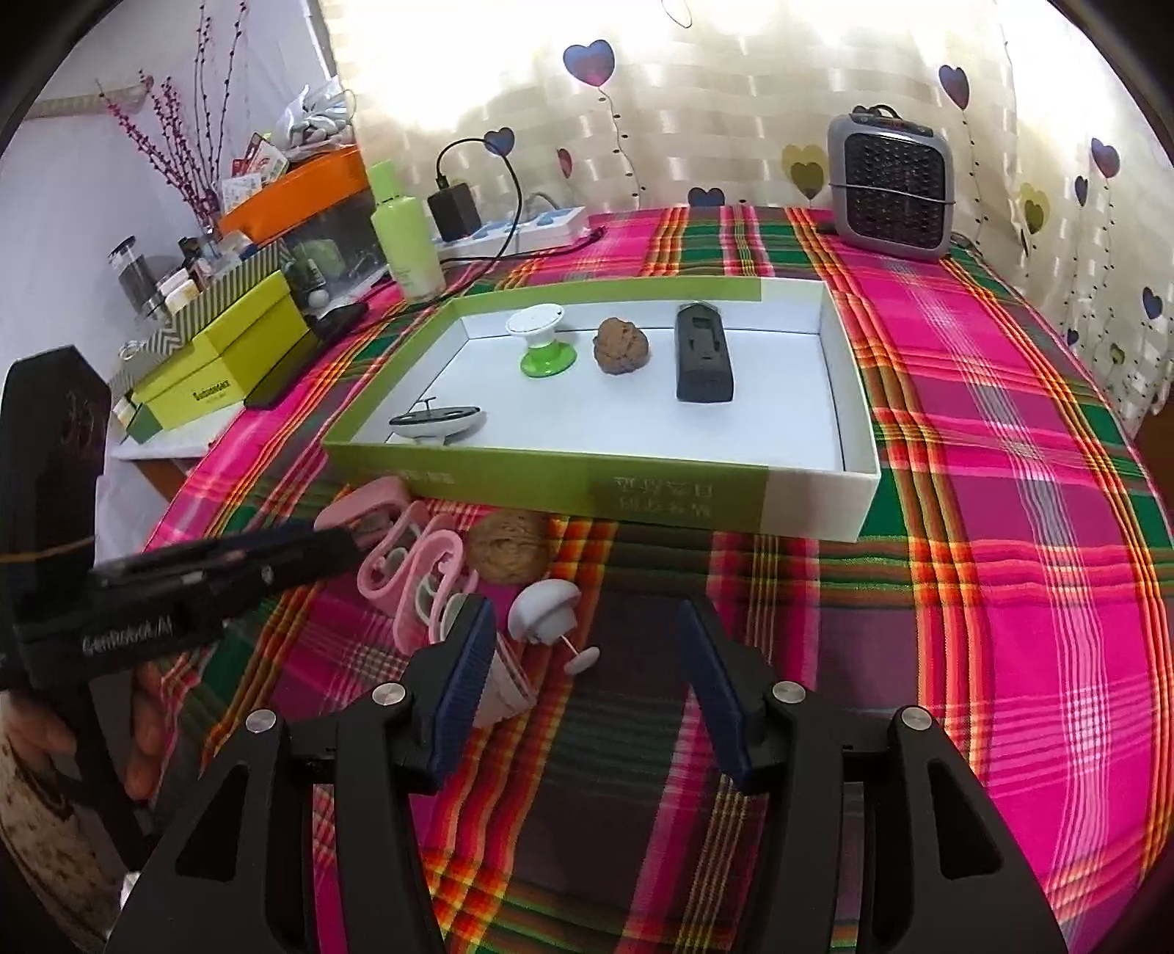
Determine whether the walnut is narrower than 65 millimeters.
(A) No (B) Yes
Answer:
(B) Yes
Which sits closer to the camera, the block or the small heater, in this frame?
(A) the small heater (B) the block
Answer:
(B) the block
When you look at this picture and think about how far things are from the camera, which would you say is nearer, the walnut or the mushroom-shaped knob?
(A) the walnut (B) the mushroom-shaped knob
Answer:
(B) the mushroom-shaped knob
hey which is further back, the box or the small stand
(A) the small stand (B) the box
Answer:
(A) the small stand
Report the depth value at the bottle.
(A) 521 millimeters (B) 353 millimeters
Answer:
(B) 353 millimeters
